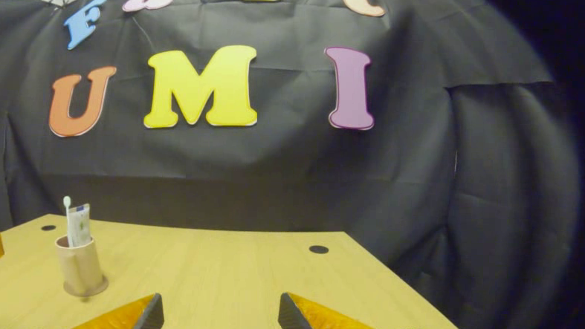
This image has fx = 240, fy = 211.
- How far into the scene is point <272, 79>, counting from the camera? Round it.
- 66 cm
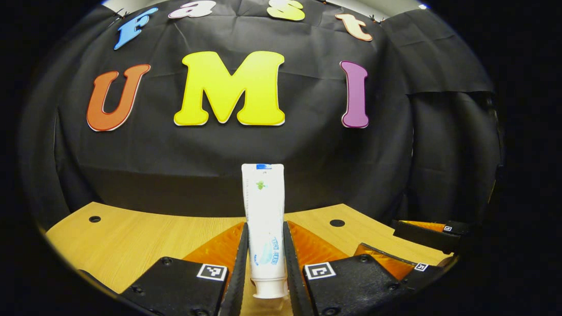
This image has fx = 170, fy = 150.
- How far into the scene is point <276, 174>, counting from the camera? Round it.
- 13 cm
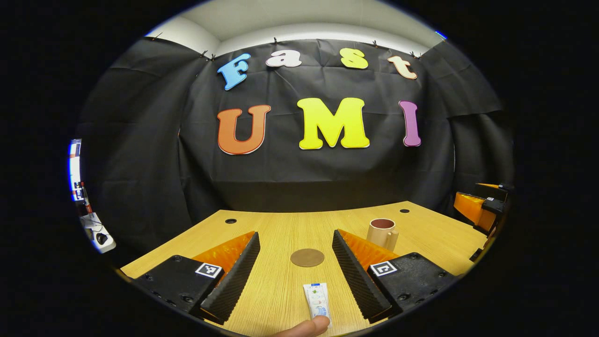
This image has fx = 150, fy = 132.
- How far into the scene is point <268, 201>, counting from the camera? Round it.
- 75 cm
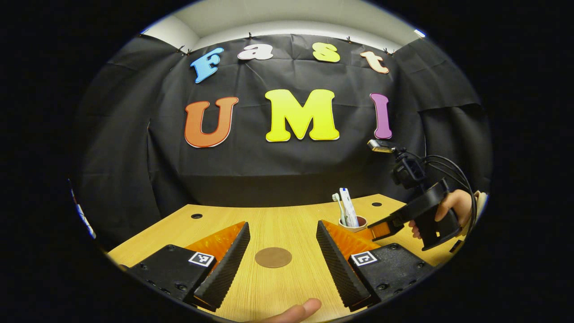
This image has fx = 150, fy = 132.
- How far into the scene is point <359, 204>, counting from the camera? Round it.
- 60 cm
